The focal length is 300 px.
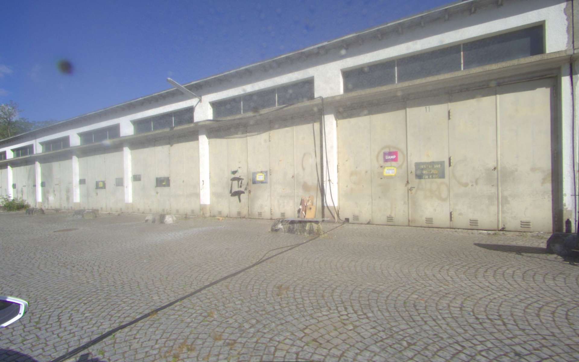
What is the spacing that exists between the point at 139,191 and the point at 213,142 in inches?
236

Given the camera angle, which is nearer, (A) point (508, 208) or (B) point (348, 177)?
(A) point (508, 208)

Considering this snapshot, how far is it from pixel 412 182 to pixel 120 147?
15527 mm

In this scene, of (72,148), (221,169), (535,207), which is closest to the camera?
(535,207)

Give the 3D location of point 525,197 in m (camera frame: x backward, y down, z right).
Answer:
(-7.19, 0.24, 5.73)

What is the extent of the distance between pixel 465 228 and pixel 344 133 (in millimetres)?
4352

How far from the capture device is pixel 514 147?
7.29 metres

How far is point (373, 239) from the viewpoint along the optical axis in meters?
6.99

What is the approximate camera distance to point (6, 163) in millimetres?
26724

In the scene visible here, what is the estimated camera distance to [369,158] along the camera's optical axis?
30.1 ft

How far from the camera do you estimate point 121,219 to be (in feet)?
41.9

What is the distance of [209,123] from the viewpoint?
12650 millimetres

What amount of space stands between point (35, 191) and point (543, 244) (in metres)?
30.4

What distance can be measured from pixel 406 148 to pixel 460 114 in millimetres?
1577

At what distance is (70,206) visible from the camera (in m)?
20.1

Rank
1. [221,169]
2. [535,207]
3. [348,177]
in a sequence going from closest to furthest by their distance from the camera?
[535,207] → [348,177] → [221,169]

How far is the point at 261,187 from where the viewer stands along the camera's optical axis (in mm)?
11421

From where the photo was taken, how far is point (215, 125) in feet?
41.0

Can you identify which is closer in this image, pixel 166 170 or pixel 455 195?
pixel 455 195

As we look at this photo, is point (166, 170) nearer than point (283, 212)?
No

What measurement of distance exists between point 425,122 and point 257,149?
5.97 metres

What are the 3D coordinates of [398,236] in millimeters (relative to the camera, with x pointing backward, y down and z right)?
(-7288, 1181, 2666)

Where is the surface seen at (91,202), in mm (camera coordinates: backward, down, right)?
(-18505, 937, -12385)
